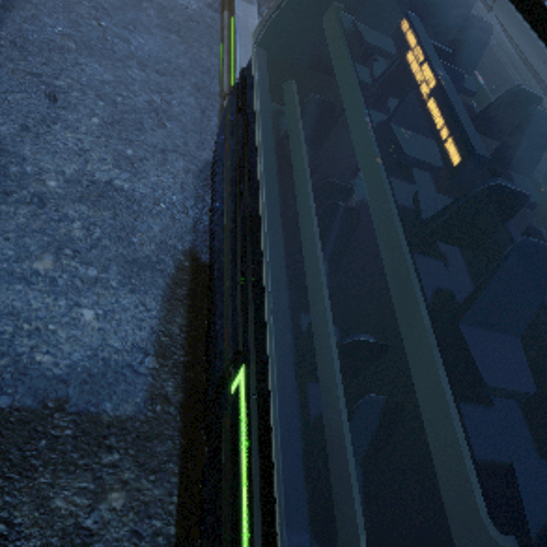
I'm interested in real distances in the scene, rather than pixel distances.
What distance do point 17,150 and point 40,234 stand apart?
164cm

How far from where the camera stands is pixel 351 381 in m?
6.07

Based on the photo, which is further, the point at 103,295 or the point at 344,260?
the point at 103,295

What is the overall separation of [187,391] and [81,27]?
8066mm

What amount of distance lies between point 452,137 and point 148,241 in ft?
21.8

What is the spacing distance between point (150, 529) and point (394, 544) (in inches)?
119

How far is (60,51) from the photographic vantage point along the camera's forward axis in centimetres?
1146

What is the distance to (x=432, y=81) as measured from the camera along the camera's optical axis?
3978 millimetres

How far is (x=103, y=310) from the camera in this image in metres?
8.54

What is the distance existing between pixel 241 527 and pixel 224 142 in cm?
501

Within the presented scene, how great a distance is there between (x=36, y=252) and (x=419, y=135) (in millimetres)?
5666

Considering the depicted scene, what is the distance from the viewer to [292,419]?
4.60 metres

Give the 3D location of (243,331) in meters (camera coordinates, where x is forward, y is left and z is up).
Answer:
(5.82, 0.23, -0.47)

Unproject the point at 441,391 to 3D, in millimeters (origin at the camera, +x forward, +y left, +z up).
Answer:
(3354, -940, -623)

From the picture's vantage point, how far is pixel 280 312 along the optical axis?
517 cm

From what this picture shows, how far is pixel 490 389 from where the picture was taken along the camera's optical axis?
350 cm

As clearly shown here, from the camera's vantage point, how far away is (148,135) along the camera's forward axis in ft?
36.3

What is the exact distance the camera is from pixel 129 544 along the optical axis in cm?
705

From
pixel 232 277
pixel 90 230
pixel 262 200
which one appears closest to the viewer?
pixel 262 200

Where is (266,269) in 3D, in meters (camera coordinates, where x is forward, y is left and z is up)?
(5.47, 0.03, 0.07)

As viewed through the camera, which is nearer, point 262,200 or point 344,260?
point 262,200

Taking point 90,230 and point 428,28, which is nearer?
point 428,28

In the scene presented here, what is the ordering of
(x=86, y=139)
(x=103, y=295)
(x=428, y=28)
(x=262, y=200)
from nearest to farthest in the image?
1. (x=262, y=200)
2. (x=428, y=28)
3. (x=103, y=295)
4. (x=86, y=139)
